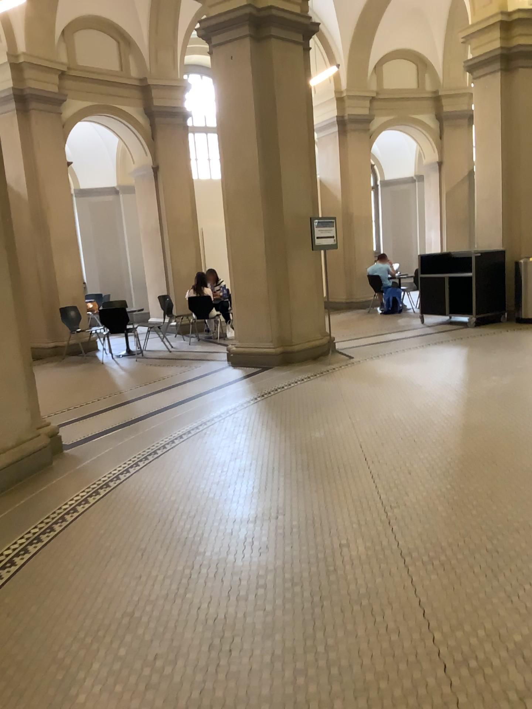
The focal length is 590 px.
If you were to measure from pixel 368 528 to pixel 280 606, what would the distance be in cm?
77

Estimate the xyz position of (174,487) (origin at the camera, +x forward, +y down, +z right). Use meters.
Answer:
(3.78, 0.86, -0.59)

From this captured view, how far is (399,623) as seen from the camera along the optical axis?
7.48ft

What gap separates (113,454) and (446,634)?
2.97 m

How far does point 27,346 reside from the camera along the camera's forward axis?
179 inches

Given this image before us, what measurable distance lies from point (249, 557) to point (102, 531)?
90cm

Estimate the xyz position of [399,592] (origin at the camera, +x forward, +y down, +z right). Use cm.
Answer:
(247, 100, 55)

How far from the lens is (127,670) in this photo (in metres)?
2.13

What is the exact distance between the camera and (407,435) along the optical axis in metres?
4.46

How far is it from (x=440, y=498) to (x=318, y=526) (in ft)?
2.43

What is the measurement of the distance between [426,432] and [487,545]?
1.73 m

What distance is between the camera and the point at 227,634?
2301 mm

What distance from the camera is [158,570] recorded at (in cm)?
280

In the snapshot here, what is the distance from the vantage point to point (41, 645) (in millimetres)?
2311

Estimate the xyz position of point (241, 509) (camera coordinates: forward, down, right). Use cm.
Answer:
(339, 90, -15)

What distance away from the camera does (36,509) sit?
3.62 metres

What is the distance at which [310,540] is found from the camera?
2.98 meters
